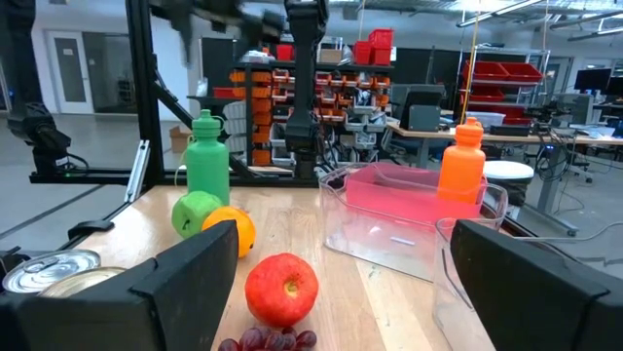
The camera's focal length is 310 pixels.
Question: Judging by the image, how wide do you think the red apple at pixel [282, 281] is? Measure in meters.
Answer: 0.070 meters

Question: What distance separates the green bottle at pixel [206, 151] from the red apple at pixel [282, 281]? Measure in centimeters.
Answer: 28.3 centimeters

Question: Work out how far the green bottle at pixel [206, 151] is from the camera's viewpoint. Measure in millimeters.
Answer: 503 millimeters

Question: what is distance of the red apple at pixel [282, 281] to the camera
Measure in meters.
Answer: 0.304 meters

